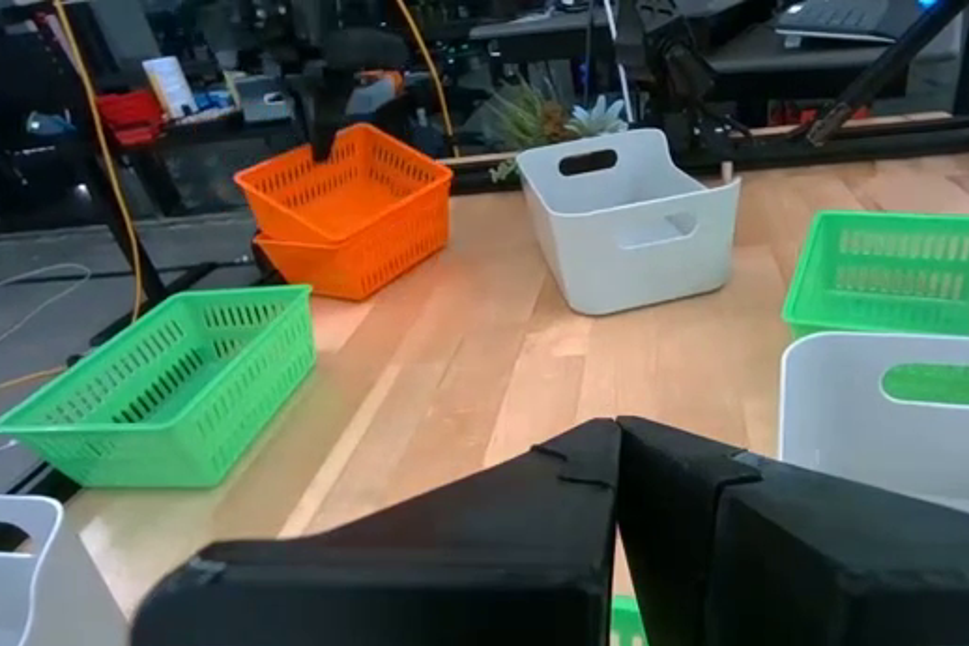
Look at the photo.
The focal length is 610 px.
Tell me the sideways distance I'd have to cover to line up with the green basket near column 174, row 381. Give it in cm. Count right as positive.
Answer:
-29
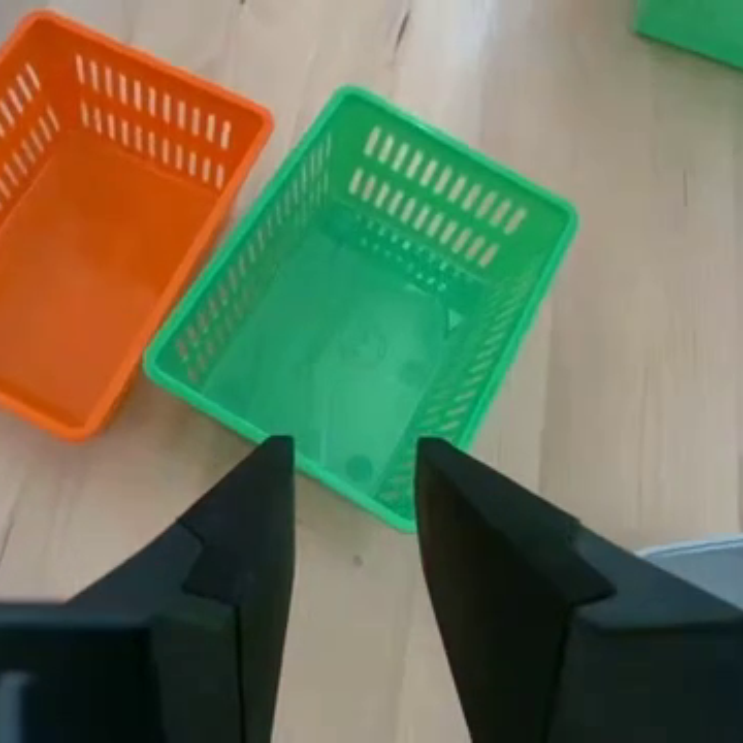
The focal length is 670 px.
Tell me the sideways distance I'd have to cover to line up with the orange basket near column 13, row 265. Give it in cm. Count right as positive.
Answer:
-13
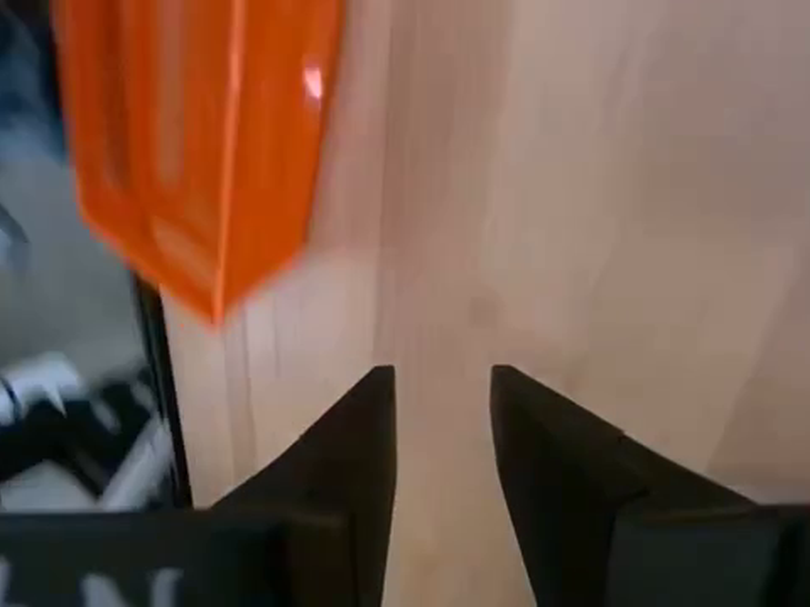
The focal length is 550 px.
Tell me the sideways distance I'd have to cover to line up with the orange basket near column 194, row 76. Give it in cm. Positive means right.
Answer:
-11
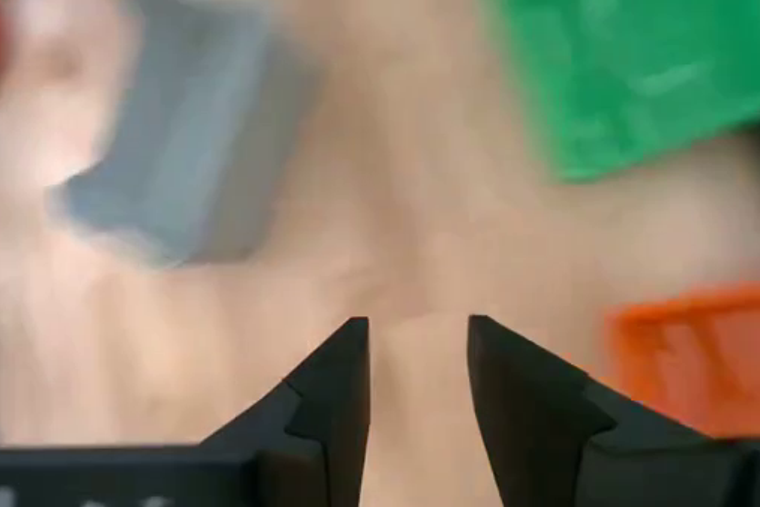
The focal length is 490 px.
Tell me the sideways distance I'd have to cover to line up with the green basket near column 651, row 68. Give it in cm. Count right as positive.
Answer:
15
